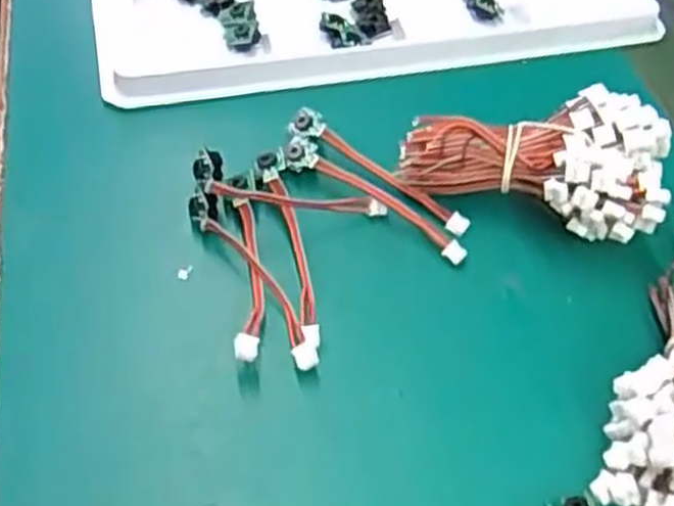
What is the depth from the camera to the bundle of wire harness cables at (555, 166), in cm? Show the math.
Opposite edges: (413, 123), (670, 199)
True size across the view ~ 11.0 cm
Size in pixels = sqrt((670 - 413)**2 + (199 - 123)**2) = 268 px
Focal length ~ 820 px
Distance = focal length * true size / size in pixels = 820 * 11.0 / 268 = 33.7 cm
